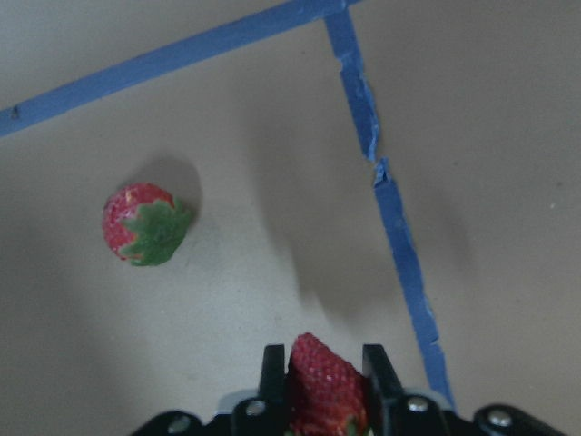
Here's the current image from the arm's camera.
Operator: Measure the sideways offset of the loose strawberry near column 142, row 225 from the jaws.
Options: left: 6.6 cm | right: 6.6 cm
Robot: left: 6.6 cm
